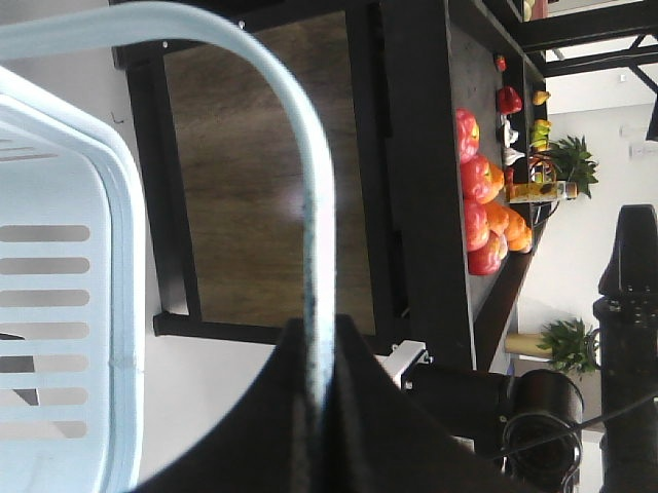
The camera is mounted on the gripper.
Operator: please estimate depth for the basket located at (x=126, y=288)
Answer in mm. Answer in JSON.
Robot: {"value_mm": 272}
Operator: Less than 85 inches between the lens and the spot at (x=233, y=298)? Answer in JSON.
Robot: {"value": true}
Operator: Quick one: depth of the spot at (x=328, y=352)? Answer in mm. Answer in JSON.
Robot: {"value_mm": 100}
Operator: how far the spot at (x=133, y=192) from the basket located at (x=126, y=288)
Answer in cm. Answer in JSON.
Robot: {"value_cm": 5.1}
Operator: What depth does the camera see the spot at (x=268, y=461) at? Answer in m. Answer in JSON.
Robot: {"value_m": 0.064}
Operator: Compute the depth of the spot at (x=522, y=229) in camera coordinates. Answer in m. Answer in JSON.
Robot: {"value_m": 1.275}
